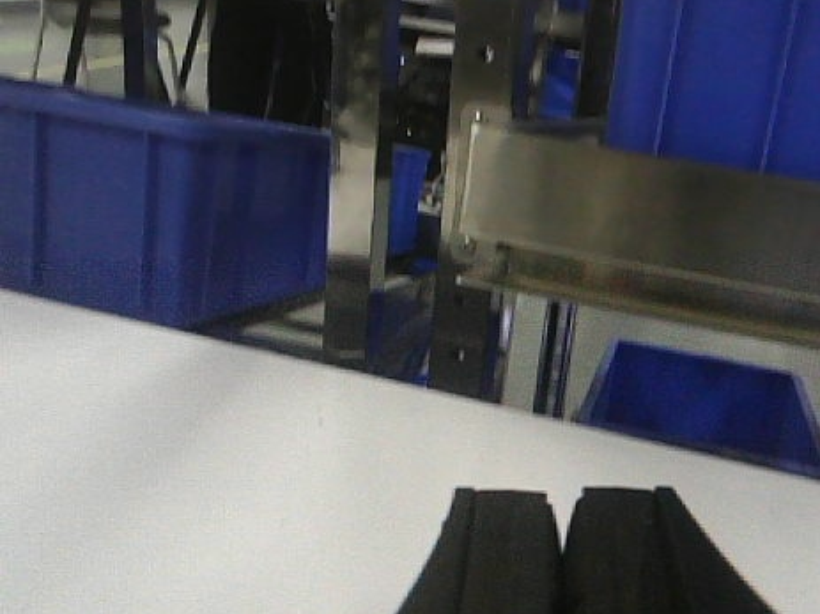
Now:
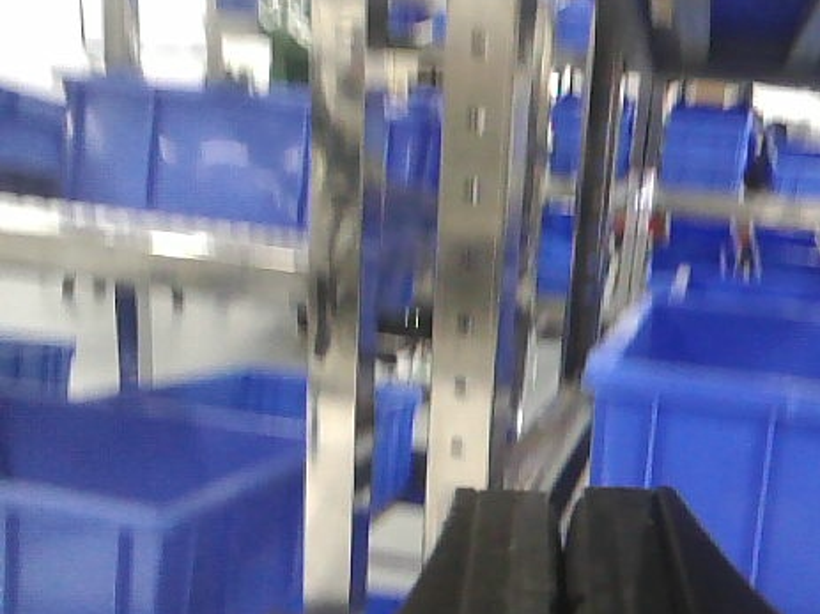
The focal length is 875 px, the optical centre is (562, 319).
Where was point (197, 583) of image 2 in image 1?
[223, 211]
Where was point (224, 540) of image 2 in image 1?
[248, 179]
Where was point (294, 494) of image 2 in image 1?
[313, 169]
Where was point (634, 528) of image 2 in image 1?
on the gripper
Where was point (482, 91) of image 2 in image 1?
out of view
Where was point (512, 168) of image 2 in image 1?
out of view
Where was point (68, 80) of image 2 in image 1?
out of view
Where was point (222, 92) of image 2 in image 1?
out of view
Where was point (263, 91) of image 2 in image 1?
out of view
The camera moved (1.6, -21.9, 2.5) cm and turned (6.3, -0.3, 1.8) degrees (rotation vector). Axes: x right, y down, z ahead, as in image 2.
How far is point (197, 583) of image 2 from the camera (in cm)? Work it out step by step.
Same point in image 1: (223, 211)
Lens distortion: small
With the camera's turn undone = (223, 211) rotated by (-6.3, 0.3, -1.8) degrees = (229, 318)
Shift in y = 318 - 583 = -265 px
Pixels from centre = 318 - 319 = -1 px
Depth = (focal length * move down - pixels from centre * move ahead) / shift = (875 * (-21.9) - (-1) * 2.5) / (-265) = (-19162.5 - (-2.5)) / (-265) = -19160 / (-265) = 72.3 cm
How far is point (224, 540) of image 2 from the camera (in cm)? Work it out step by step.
Same point in image 1: (248, 179)
Lens distortion: small
With the camera's turn undone = (248, 179) rotated by (-6.3, 0.3, -1.8) degrees = (254, 286)
Shift in y = 286 - 540 = -254 px
Pixels from centre = 286 - 319 = -33 px
Depth = (focal length * move down - pixels from centre * move ahead) / shift = (875 * (-21.9) - (-33) * 2.5) / (-254) = (-19162.5 - (-82.5)) / (-254) = -19080 / (-254) = 75.1 cm
